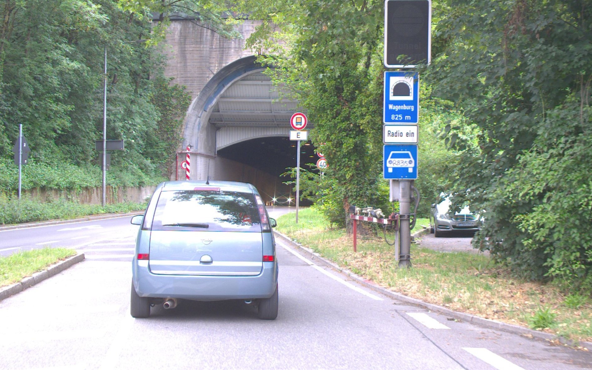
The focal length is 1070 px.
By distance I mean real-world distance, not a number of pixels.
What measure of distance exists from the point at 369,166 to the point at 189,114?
49.1 metres

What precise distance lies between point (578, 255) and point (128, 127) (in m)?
46.3

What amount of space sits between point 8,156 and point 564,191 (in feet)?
104

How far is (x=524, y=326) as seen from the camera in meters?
12.1

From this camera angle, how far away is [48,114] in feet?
151

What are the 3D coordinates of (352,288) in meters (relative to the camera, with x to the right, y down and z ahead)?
(0.89, 1.62, 16.82)

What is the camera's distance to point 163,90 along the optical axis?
203ft

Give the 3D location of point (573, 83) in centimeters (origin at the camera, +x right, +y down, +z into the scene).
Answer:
(374, -136, 1439)

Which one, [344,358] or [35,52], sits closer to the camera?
[344,358]

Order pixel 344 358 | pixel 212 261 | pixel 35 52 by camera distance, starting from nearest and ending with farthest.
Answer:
1. pixel 344 358
2. pixel 212 261
3. pixel 35 52

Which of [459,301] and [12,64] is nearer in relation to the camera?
[459,301]

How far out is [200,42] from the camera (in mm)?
73060

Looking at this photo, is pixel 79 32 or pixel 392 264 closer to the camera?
pixel 392 264

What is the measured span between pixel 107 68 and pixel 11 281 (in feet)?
125

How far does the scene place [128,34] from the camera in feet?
177

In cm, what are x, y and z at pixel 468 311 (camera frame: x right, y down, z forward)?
(215, 156, 1324)

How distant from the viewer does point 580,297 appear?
13.5m

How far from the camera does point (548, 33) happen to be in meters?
13.5

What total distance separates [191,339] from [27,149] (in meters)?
36.5

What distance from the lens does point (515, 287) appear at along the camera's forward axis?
15095 millimetres

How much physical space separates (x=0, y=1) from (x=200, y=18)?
32829mm

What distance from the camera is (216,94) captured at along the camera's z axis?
246ft

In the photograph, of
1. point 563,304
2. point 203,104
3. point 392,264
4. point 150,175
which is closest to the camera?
point 563,304
